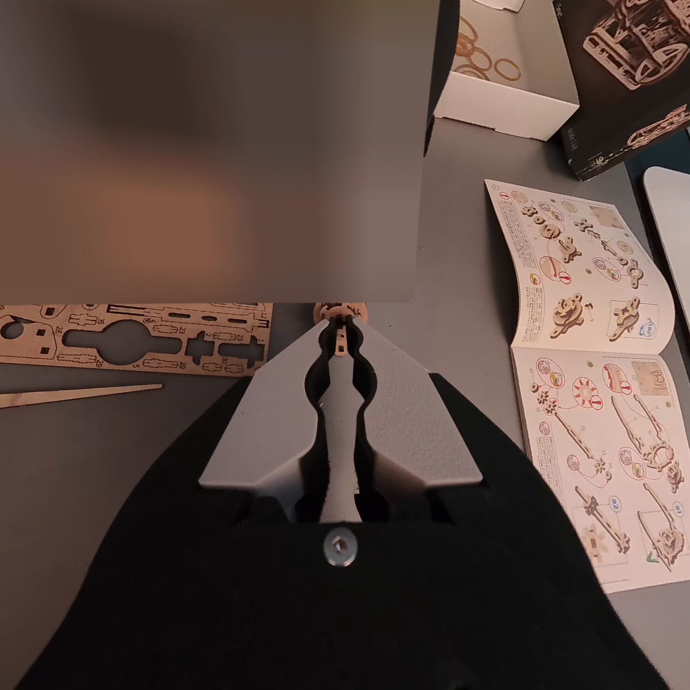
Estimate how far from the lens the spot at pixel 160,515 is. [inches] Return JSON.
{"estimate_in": 2.3}
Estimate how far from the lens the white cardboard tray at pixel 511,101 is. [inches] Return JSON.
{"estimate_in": 9.5}
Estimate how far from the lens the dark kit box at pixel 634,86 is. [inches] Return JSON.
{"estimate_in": 8.8}
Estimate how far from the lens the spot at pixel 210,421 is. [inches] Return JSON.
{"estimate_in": 3.1}
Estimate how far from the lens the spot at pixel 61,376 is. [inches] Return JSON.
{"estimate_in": 5.7}
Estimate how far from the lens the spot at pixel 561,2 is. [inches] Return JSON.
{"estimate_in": 11.1}
